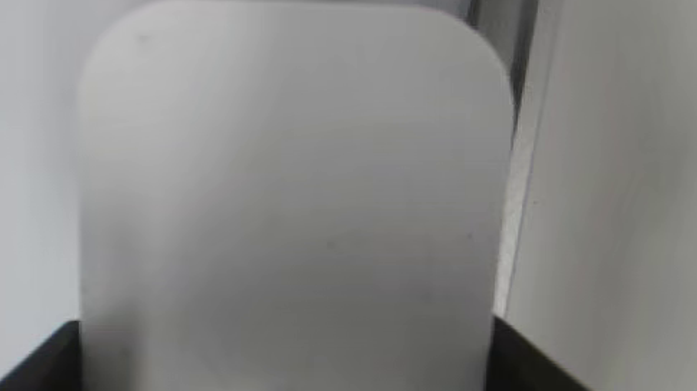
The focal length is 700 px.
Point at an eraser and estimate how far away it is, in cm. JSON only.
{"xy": [288, 257], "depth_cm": 10.1}
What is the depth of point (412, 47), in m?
0.097
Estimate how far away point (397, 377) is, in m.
0.104
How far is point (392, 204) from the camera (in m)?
0.100
